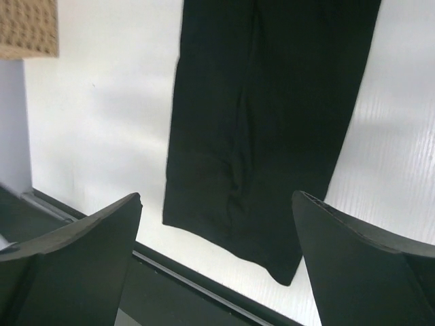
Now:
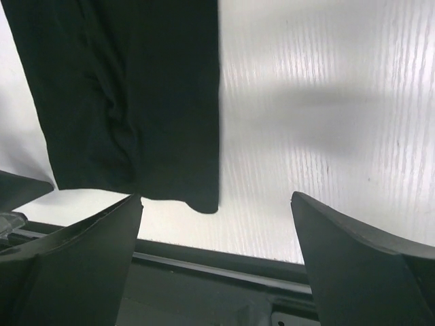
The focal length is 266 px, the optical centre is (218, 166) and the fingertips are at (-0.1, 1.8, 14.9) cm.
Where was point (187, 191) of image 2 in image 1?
[270, 262]
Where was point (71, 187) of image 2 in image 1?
[175, 227]
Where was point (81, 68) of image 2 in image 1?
[219, 155]
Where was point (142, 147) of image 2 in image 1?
[247, 221]
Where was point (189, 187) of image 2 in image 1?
[273, 260]
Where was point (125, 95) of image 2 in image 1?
[248, 184]
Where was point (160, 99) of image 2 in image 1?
[275, 198]
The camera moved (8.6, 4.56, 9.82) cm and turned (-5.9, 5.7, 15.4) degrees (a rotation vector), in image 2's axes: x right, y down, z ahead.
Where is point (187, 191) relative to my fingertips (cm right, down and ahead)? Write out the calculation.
In image 1: (270, 262)
Lens distortion: small
Without the rotation = (270, 262) rotated by (5.9, -5.7, -15.4) degrees = (261, 218)
Disparity in x = 261 − 187 = 74 px
Pixels from centre = 261 − 218 = 43 px
Depth = (focal length × move right − pixels from centre × move ahead) ÷ disparity = (266 × 8.6 − 43 × 9.82) ÷ 74 = (2287.6 − 422.26) ÷ 74 = 1865.34 ÷ 74 = 25.2 cm
Right of the camera = (x − centre x) × depth ÷ focal length = (187 − 218) × 25.2 ÷ 266 = -2.9 cm
Down from the camera = (y − centre y) × depth ÷ focal length = (191 − 166) × 25.2 ÷ 266 = 2.4 cm
Offset = (right, down, depth) − fingertips = (-2.9, 2.4, 25.2) − (-0.1, 1.8, 14.9) = (-2.8, 0.6, 10.3) cm
If I closed now, would that point be between the fingertips? no
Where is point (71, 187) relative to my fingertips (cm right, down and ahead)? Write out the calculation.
In image 1: (175, 227)
Lens distortion: small
Without the rotation = (175, 227) rotated by (5.9, -5.7, -15.4) degrees = (163, 213)
Disparity in x = 163 − 71 = 92 px
Pixels from centre = 163 − 218 = -55 px
Depth = (focal length × move right − pixels from centre × move ahead) ÷ disparity = (266 × 8.6 − (-55) × 9.82) ÷ 92 = (2287.6 − (-540.1)) ÷ 92 = 2827.7 ÷ 92 = 30.7 cm
Right of the camera = (x − centre x) × depth ÷ focal length = (71 − 218) × 30.7 ÷ 266 = -17.0 cm
Down from the camera = (y − centre y) × depth ÷ focal length = (187 − 166) × 30.7 ÷ 266 = 2.4 cm
Offset = (right, down, depth) − fingertips = (-17.0, 2.4, 30.7) − (-0.1, 1.8, 14.9) = (-16.9, 0.6, 15.8) cm
If I closed now, would that point be between the fingertips? no
